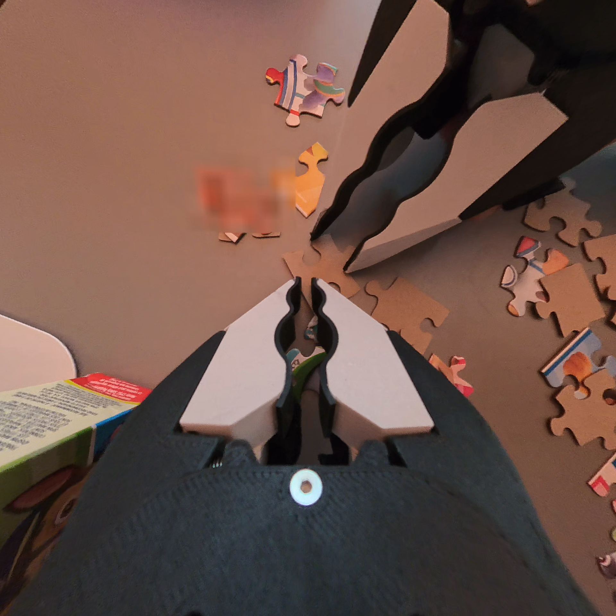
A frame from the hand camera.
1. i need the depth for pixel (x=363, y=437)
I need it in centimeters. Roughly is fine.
Roughly 7 centimeters from the viewpoint.
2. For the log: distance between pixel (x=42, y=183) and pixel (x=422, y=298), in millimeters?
Approximately 241 millimeters.
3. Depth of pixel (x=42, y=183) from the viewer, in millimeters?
Depth: 155 millimeters.
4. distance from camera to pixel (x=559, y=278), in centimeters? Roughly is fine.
17 centimeters, roughly.
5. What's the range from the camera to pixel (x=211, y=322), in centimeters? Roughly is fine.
15 centimeters.
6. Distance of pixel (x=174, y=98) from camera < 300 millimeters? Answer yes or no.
yes
